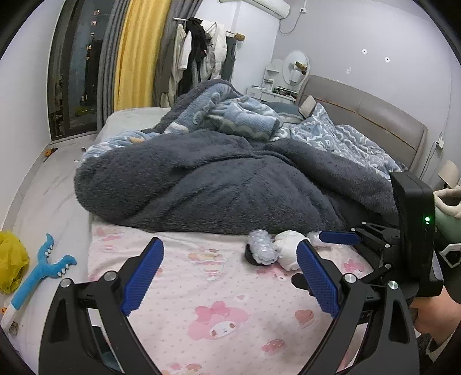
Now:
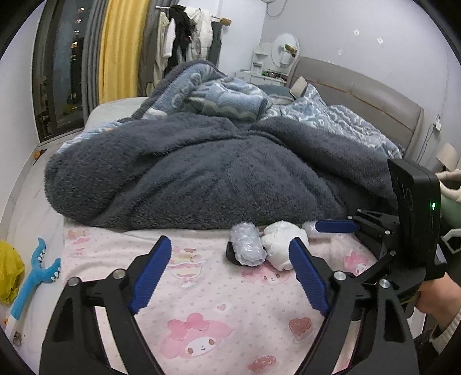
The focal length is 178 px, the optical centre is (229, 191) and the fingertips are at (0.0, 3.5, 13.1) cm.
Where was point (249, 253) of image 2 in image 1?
[265, 253]
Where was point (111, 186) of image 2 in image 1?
[148, 191]
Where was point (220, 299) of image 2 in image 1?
[239, 291]
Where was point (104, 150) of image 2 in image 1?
[143, 159]
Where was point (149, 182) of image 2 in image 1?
[182, 191]
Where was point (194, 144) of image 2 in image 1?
[218, 161]
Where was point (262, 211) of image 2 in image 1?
[275, 221]
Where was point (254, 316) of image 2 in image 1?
[267, 306]
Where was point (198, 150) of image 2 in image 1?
[222, 166]
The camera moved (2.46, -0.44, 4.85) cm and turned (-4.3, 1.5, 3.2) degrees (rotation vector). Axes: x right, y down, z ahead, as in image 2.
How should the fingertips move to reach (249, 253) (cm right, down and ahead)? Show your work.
Match in image 1: (265, 253)
Lens distortion: too large to triangulate
Depth by eye ≈ 19.0 cm
Right of the camera ≈ 2.2 cm
Down from the camera ≈ 7.0 cm
Offset = (right, down, depth) - fingertips = (2.2, 7.0, 19.0) - (0.0, 3.5, 13.1) = (2.2, 3.5, 5.9) cm
Between the fingers? no
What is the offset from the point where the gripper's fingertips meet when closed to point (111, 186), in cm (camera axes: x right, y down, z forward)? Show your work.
Match in image 1: (148, 191)
Lens distortion: too large to triangulate
Depth by eye ≈ 19.1 cm
Right of the camera ≈ -15.1 cm
Down from the camera ≈ -0.7 cm
Offset = (right, down, depth) - fingertips = (-15.1, -0.7, 19.1) - (0.0, 3.5, 13.1) = (-15.1, -4.2, 6.0) cm
Between the fingers? no
